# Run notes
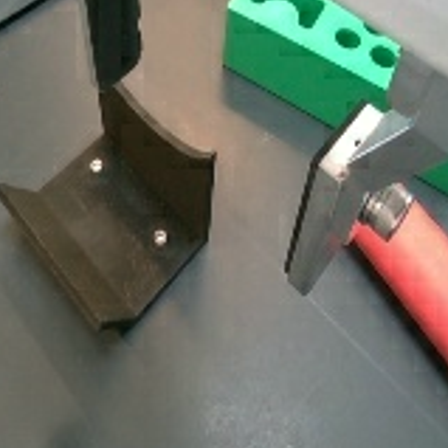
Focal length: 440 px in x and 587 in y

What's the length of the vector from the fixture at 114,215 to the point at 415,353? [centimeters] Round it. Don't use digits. twenty-three centimetres
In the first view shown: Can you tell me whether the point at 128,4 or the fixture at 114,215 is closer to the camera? the point at 128,4
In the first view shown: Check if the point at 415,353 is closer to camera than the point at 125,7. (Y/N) N
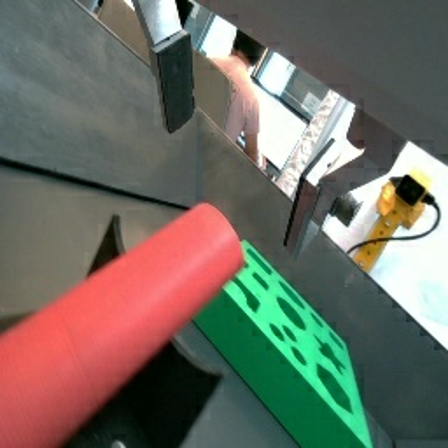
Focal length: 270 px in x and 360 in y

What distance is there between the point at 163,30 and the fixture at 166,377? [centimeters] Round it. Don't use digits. fifteen centimetres
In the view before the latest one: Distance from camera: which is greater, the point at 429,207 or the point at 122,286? the point at 429,207
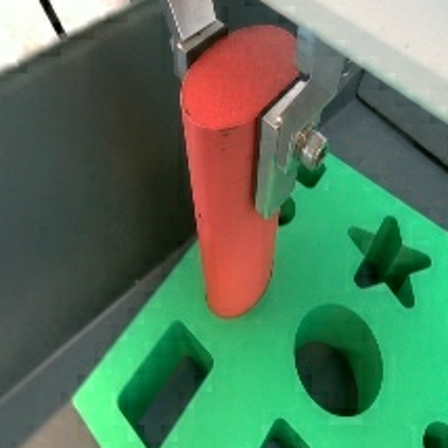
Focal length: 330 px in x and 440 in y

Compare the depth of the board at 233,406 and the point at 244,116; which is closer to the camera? the point at 244,116
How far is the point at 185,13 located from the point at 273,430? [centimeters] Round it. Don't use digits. eighteen centimetres
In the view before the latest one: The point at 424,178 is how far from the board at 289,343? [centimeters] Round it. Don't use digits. forty-one centimetres
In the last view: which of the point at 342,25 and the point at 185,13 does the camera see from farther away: the point at 185,13
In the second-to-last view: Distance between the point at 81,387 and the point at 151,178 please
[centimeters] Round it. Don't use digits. forty centimetres
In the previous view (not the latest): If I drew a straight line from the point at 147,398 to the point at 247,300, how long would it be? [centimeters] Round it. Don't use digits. twenty centimetres
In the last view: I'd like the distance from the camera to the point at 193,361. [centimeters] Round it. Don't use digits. twenty-five centimetres
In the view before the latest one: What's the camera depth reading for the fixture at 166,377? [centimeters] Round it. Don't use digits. eighteen centimetres
